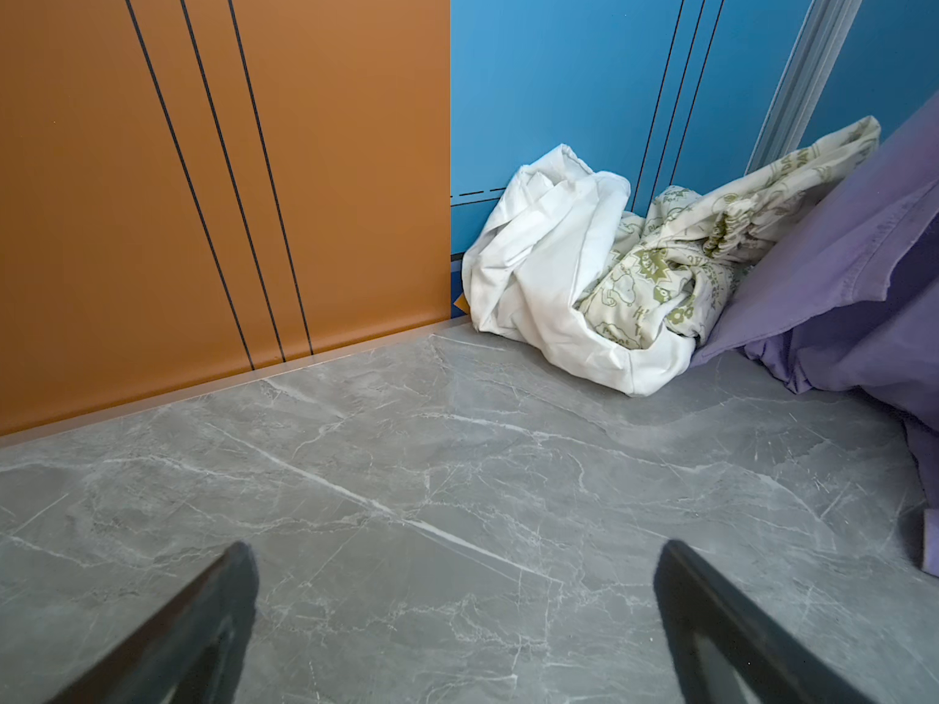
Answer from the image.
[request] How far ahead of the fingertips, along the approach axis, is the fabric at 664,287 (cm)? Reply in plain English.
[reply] Only counting the approach direction, the fabric at 664,287 is forward of the fingertip plane by 33.2 centimeters.
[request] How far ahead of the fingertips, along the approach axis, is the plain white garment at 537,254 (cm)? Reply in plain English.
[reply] Only counting the approach direction, the plain white garment at 537,254 is forward of the fingertip plane by 42.6 centimeters.
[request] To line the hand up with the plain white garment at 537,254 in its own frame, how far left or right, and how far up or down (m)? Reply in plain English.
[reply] To line the gripper up with the plain white garment at 537,254 in its own frame, it should move 0.099 meters to the right and 0.060 meters down.
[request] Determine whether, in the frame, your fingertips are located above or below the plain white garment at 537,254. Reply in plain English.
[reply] The fingertips appear below the plain white garment at 537,254 in the frame.
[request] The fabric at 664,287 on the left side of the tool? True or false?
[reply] false
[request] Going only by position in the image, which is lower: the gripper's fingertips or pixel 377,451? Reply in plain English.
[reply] The gripper's fingertips are lower in the image.
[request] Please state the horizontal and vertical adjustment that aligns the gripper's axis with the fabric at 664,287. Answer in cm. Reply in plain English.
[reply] Aligning the claw with the fabric at 664,287 in the end effector's frame takes 21.3 centimeters to the right and 6.4 centimeters down.
